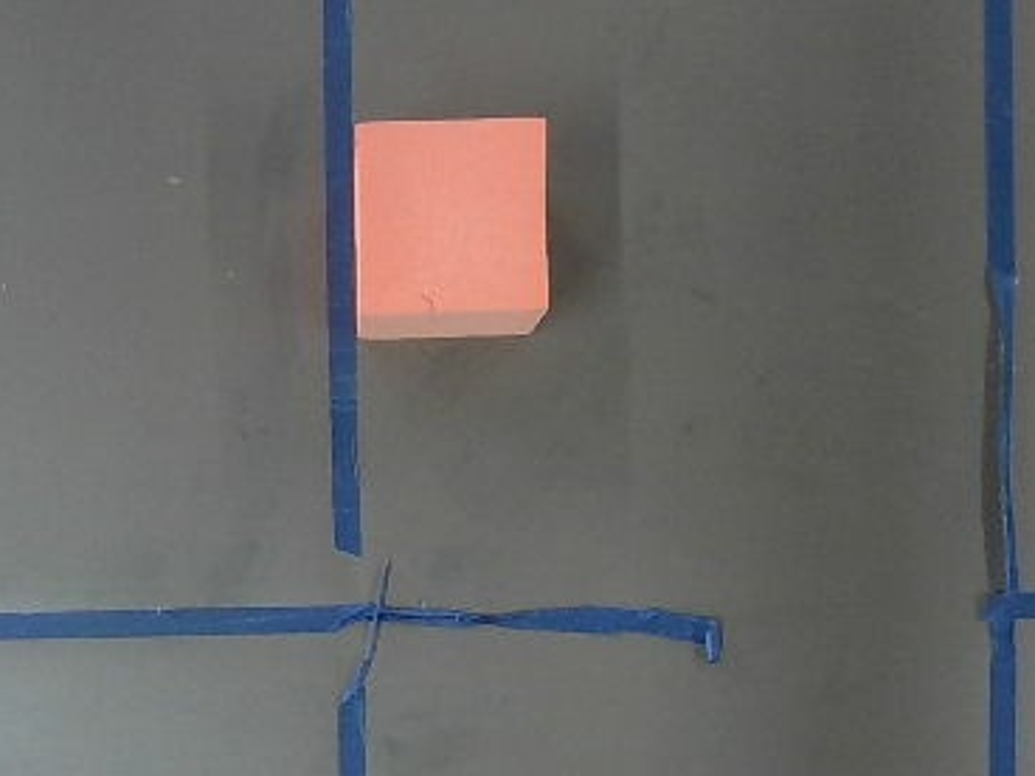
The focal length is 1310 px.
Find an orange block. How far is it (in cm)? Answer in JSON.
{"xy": [454, 223], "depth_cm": 41.4}
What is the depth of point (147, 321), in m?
0.474
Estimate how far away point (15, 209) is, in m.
0.472
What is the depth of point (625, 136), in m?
0.470
